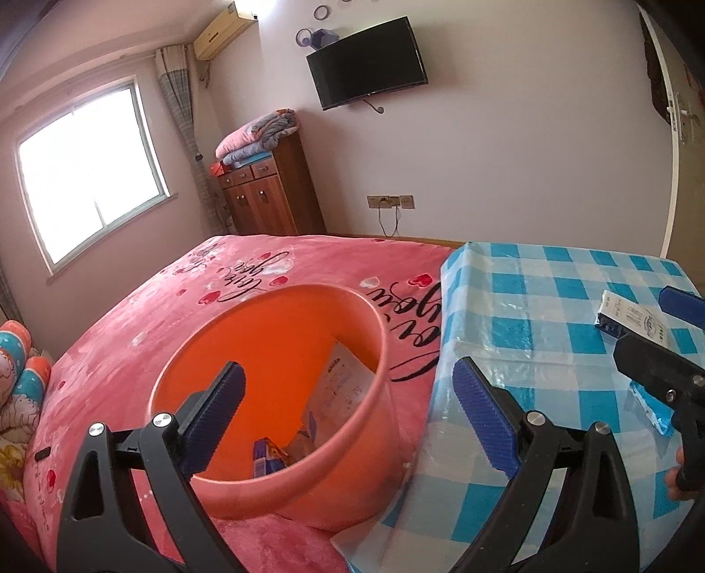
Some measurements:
how much farther is the point at (212, 94) compared to the point at (388, 136)
Answer: 1.7 feet.
Which lies at the greater depth: the point at (406, 293) or the point at (352, 114)?
Answer: The point at (352, 114).
Which one is farther, camera-wise: the point at (301, 204) or the point at (556, 341)?
Answer: The point at (301, 204).
Can you tell how far the point at (192, 202) is from the camera?
Answer: 7.4 feet.
What's the 3D distance the point at (406, 293) to the point at (301, 204)?
Answer: 5.2 feet.
